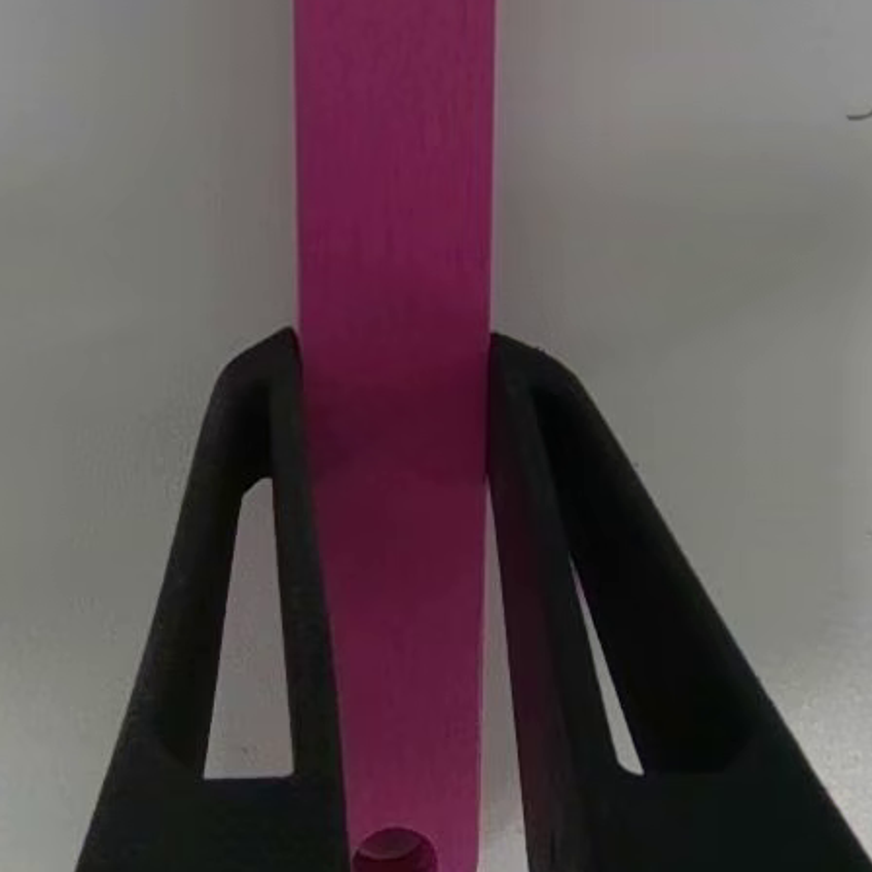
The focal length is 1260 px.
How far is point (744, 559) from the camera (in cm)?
13.2
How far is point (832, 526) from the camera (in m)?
0.131
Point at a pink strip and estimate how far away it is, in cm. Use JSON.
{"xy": [401, 551], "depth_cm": 11.7}
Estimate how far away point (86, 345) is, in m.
0.128
